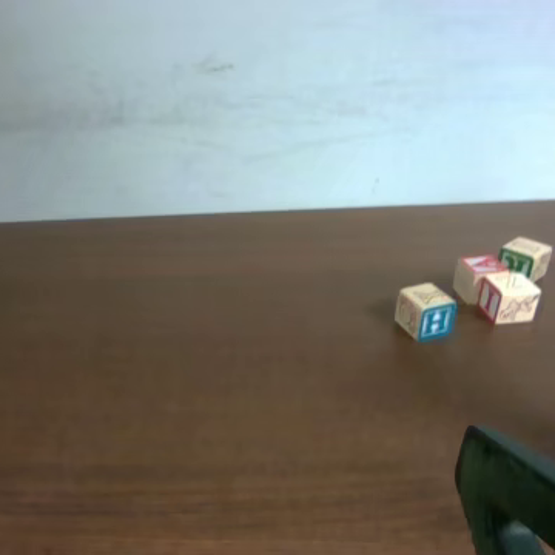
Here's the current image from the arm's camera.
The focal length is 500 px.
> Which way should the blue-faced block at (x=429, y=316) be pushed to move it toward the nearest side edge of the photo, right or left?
right
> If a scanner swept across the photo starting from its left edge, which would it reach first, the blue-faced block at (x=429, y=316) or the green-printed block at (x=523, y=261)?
the blue-faced block
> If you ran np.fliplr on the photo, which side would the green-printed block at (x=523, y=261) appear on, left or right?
left
